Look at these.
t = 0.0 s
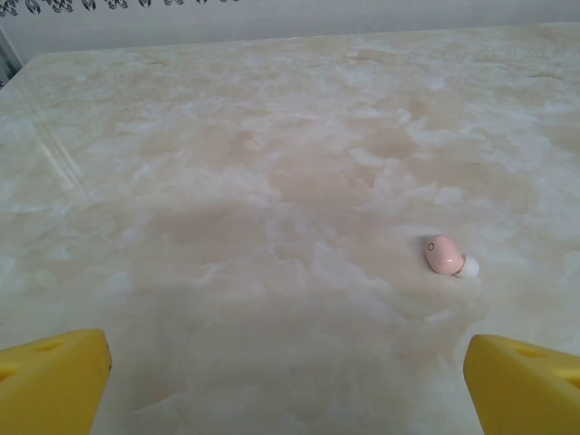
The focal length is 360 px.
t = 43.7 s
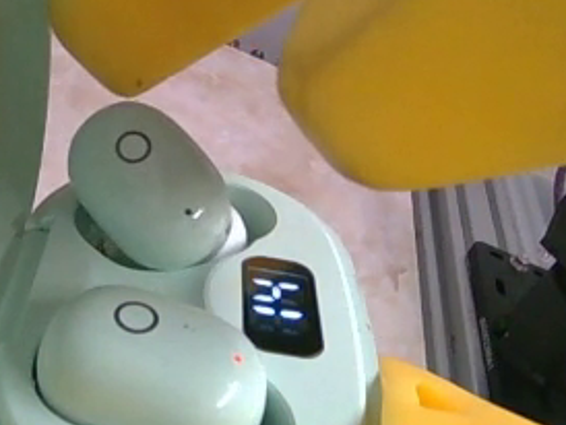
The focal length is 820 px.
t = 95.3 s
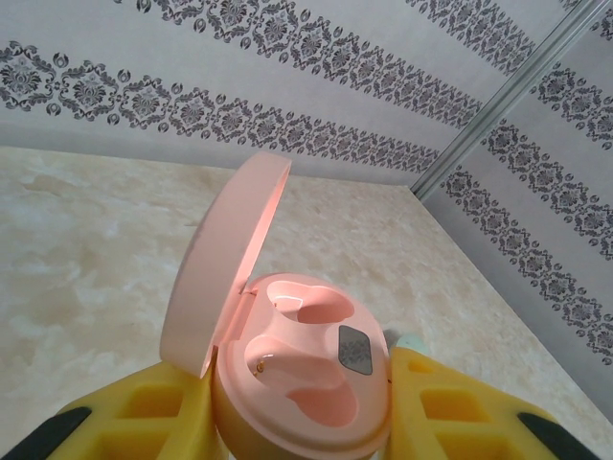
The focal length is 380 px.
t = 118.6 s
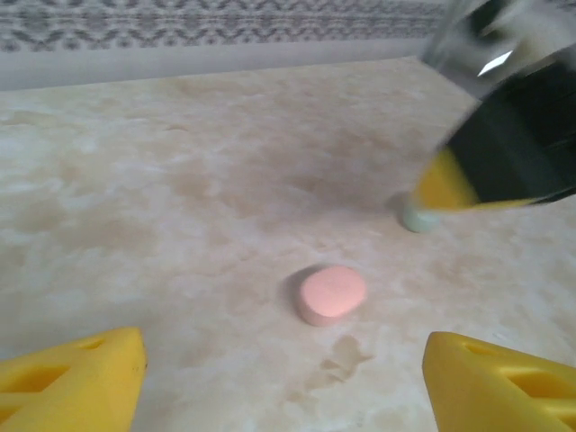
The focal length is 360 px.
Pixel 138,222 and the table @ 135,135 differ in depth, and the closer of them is pixel 138,222.
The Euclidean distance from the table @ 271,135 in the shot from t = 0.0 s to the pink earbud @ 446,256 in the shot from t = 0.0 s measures 156 mm.
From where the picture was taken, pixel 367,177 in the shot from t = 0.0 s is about 237 mm away.
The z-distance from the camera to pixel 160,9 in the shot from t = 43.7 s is 100 mm.
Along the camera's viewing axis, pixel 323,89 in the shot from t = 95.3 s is 562 mm out.
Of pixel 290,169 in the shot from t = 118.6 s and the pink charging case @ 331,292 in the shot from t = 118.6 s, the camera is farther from pixel 290,169 in the shot from t = 118.6 s.
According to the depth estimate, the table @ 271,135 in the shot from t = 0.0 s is 274 mm from the camera.
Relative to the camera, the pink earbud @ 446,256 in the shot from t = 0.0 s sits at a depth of 178 mm.
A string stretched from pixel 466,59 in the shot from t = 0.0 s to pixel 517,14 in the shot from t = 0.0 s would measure 128 mm.
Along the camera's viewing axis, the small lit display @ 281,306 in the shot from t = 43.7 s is 92 mm out.
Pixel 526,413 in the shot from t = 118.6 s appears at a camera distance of 56 mm.
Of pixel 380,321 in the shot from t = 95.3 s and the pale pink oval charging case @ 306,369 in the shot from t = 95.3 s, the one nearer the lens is the pale pink oval charging case @ 306,369 in the shot from t = 95.3 s.
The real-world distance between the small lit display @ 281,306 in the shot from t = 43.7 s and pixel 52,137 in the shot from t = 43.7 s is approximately 426 mm.
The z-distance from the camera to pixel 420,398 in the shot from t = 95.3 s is 71 mm.
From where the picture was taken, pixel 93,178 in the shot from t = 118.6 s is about 339 mm away.
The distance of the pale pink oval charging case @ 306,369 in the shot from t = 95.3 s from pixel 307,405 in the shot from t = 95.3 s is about 7 mm.
